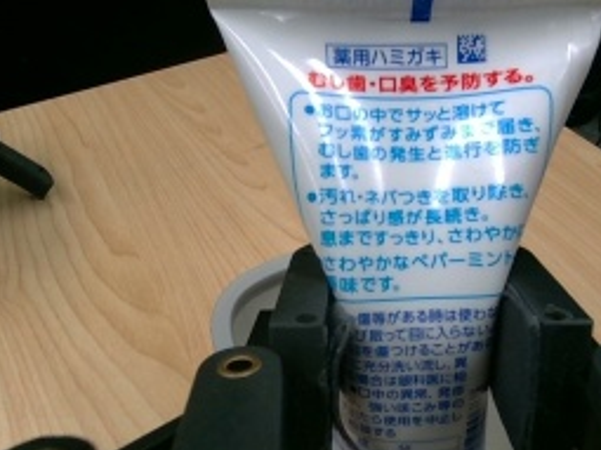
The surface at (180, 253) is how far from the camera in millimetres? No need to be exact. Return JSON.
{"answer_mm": 337}
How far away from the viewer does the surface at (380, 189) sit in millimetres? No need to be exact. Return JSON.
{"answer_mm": 77}
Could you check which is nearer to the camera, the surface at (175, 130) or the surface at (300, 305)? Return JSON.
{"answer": "surface at (300, 305)"}
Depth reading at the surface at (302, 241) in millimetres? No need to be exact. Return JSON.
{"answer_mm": 337}
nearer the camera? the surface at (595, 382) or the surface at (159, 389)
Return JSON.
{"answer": "surface at (595, 382)"}
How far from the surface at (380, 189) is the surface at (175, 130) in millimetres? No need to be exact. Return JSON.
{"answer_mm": 382}
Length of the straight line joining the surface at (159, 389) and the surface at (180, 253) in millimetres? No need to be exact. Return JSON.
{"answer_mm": 95}
